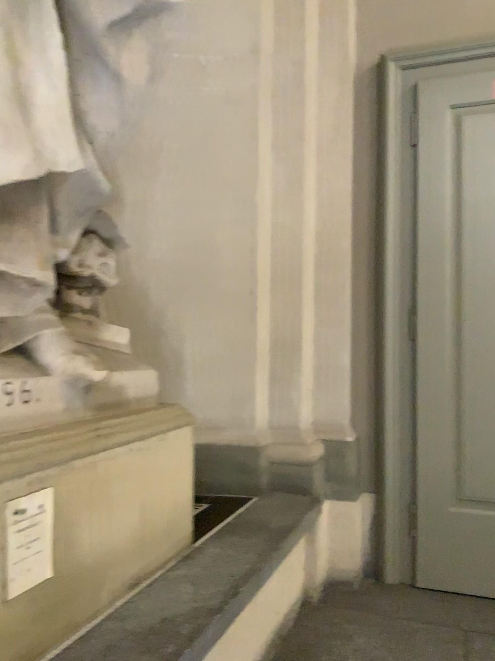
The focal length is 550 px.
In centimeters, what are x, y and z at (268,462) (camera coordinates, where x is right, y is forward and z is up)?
(10, 269, -65)

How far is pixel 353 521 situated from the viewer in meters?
2.92

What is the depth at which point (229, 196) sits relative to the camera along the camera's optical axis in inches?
107

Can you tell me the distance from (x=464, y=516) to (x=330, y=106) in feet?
7.27

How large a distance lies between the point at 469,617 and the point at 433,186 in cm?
203

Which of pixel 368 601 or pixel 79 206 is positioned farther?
pixel 368 601

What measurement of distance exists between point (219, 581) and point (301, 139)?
2189 mm

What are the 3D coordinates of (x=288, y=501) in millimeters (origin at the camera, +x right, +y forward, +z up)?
(184, 2531, -788)

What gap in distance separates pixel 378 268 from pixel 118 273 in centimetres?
135

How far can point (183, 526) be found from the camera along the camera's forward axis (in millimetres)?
1926

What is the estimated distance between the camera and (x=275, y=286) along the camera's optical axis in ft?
9.36

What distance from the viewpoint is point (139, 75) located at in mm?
1398

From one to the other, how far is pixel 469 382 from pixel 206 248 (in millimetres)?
1430

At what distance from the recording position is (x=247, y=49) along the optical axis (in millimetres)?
2760

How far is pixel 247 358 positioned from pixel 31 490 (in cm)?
154

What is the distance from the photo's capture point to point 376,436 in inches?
115

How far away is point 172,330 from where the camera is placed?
8.92 feet

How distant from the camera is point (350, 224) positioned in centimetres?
305

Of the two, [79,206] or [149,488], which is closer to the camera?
[79,206]

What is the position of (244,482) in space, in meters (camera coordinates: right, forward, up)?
(-0.02, 2.66, -0.74)

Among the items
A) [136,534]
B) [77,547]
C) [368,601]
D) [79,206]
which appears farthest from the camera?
[368,601]

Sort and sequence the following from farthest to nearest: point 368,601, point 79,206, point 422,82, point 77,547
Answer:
point 422,82
point 368,601
point 79,206
point 77,547

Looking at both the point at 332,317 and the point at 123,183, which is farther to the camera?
the point at 332,317
